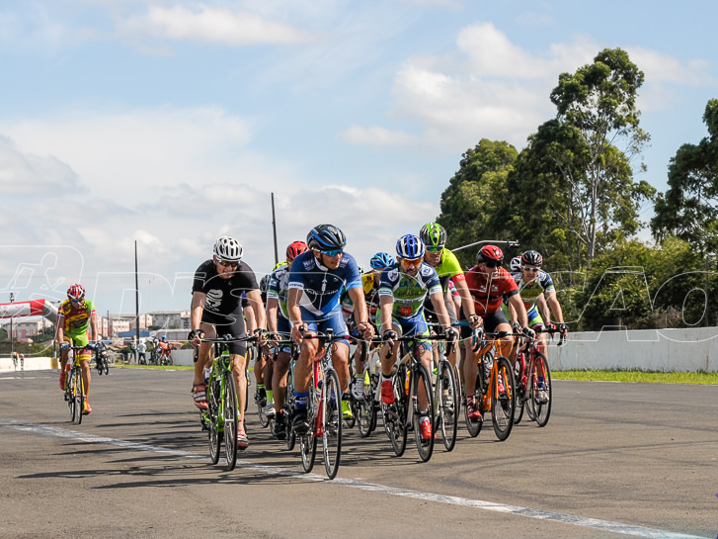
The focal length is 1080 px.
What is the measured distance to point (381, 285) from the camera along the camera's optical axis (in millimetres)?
10529

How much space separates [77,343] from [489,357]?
6.85 meters

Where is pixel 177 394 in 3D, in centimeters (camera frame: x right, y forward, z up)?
(-425, 2529, -291)

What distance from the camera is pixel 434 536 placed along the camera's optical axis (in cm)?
608

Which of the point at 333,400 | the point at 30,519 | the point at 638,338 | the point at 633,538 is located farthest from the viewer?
the point at 638,338

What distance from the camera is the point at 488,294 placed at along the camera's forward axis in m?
12.3

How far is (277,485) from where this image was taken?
8428mm

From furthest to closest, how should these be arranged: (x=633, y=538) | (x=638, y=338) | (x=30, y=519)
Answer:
(x=638, y=338) > (x=30, y=519) > (x=633, y=538)

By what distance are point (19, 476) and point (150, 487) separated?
1558 mm

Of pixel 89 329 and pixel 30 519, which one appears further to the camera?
pixel 89 329

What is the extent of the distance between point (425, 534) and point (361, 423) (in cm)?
609

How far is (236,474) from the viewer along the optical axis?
30.1ft

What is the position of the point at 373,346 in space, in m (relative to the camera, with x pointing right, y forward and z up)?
(0.15, 10.76, -0.77)

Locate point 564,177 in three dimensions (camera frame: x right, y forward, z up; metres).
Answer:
(10.54, 55.71, 4.71)

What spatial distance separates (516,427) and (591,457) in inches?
129

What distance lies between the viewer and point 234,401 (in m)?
9.47

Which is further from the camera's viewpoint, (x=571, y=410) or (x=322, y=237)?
(x=571, y=410)

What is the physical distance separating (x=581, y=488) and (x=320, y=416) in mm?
2163

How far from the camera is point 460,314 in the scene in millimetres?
11660

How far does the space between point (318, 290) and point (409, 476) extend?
182 cm

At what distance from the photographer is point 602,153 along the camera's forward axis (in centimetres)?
5413

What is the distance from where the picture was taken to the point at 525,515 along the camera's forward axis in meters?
6.75

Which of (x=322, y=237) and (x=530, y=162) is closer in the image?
(x=322, y=237)
